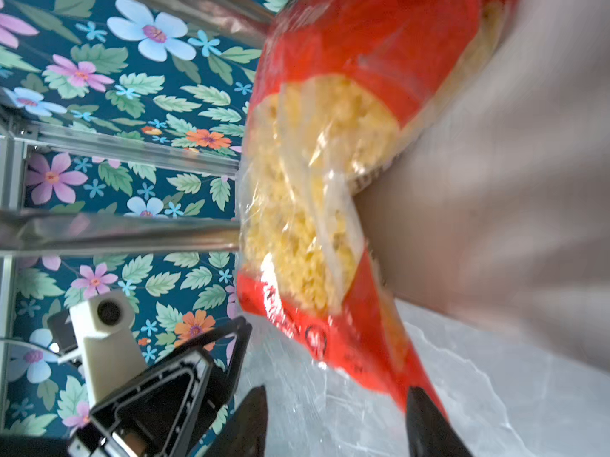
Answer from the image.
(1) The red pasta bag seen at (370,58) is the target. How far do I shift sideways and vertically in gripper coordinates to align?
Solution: right 1.6 cm and up 9.7 cm
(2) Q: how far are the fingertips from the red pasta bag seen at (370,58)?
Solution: about 12.0 cm
